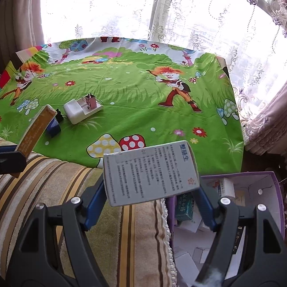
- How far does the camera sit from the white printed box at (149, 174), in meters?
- ~0.094 m.
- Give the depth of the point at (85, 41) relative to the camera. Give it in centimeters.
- ~51.1 cm.
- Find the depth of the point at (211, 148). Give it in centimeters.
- ~26.6 cm.
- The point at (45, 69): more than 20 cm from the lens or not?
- Yes.
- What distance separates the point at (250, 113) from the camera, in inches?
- ~33.2 in.
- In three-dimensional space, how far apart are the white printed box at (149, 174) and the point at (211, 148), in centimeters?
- ~22.3 cm.
